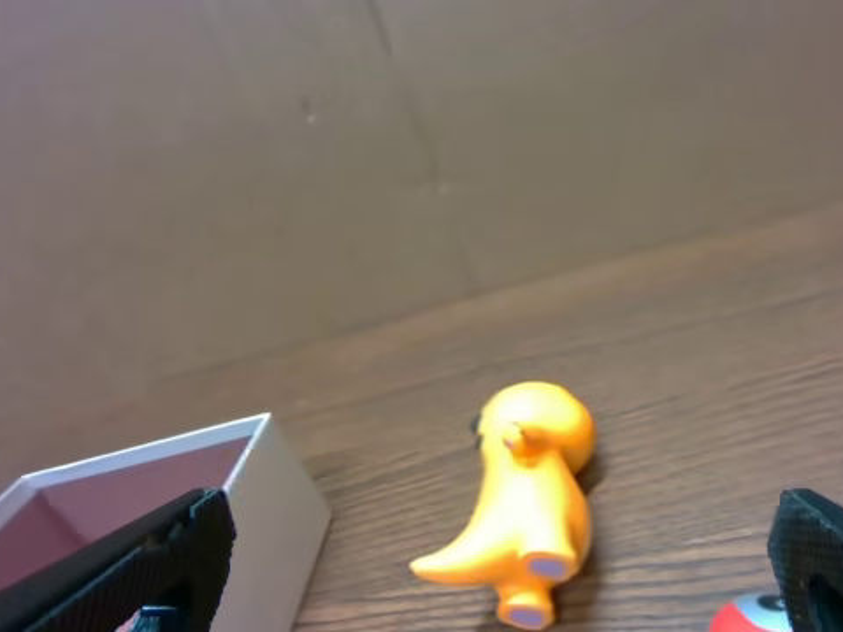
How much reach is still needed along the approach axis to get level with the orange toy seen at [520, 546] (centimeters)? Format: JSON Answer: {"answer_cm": 11.6}
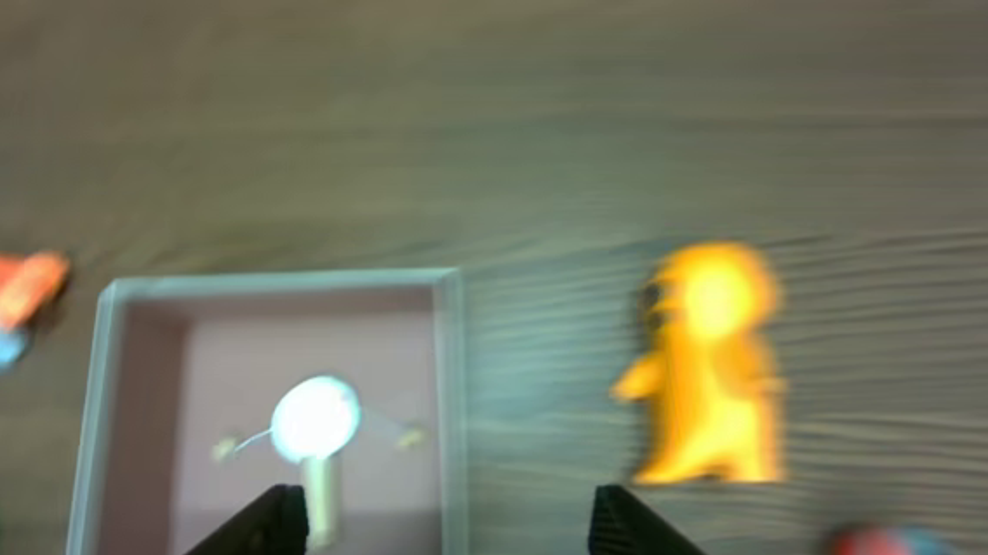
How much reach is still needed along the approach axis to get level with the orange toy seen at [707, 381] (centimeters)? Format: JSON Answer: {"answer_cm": 18.9}
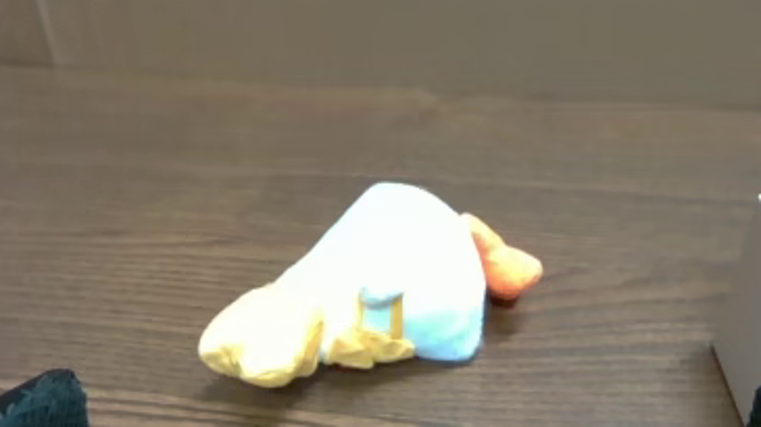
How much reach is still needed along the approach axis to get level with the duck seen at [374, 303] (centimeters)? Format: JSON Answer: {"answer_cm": 17.0}
